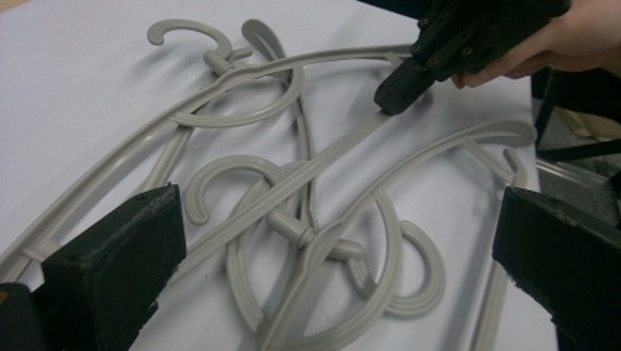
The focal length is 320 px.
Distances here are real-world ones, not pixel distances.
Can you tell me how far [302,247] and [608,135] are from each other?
1.865m

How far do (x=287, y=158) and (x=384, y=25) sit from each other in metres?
0.247

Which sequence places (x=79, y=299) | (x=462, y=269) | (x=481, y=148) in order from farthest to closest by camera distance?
(x=481, y=148)
(x=462, y=269)
(x=79, y=299)

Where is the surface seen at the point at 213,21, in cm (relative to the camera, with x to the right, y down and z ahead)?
(-10.3, -16.6, 34.0)

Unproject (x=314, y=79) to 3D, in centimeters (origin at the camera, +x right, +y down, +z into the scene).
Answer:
(0.5, -9.2, 30.7)

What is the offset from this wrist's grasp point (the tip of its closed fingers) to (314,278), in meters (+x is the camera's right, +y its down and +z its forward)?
(-0.008, 0.055, 0.075)

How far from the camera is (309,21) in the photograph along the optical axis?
0.369m

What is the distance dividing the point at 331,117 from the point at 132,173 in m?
0.160

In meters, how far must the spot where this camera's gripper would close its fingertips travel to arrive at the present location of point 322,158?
0.115

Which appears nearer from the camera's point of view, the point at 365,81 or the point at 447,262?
the point at 447,262

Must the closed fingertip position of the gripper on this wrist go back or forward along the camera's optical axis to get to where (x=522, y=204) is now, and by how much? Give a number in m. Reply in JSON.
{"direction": "back", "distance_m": 0.032}

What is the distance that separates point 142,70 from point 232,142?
0.116 m

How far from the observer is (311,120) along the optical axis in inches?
10.67

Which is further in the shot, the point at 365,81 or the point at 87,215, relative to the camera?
the point at 365,81

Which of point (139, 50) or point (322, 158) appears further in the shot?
point (139, 50)

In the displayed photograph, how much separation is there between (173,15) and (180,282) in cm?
29.1

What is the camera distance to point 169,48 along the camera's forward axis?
0.305 metres

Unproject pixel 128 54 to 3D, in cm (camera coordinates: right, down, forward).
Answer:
(-16.6, -11.0, 28.8)

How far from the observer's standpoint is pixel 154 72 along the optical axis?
11.03 inches

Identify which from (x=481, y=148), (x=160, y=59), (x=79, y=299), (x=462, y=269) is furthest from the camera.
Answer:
(x=160, y=59)

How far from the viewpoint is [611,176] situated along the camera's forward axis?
4.283 ft

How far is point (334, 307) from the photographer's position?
0.586 ft

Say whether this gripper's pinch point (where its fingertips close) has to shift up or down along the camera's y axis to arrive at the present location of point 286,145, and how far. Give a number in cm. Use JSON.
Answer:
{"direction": "up", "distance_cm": 3.0}

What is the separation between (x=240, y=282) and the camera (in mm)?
169

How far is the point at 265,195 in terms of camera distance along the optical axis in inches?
7.77

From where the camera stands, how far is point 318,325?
0.172 m

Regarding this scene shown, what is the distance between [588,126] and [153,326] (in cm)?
191.8
